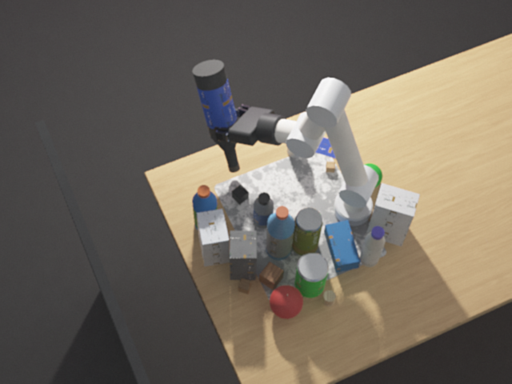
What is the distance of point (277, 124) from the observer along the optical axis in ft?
6.262

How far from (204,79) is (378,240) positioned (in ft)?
1.820

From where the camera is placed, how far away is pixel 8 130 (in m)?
2.927

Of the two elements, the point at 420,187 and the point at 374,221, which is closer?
the point at 374,221

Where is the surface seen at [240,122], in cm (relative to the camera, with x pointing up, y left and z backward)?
(16.8, 3.8, -196.1)

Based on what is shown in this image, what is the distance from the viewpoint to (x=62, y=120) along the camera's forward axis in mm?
2952

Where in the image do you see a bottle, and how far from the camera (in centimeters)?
[262,210], 198.5 centimeters

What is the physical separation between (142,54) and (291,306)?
5.045 ft

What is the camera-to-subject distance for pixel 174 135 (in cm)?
292.9

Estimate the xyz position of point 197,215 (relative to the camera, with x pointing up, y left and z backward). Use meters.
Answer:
(-0.056, 0.140, -1.935)

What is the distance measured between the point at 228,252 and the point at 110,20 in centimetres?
154.9

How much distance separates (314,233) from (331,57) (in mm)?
1354

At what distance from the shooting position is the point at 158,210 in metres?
2.781

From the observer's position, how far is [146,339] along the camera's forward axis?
2560 mm

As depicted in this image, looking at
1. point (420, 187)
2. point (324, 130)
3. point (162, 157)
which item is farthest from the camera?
point (162, 157)

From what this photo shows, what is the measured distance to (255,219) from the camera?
80.29 inches

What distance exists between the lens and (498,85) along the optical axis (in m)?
2.295

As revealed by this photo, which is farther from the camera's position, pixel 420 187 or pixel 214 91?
pixel 420 187
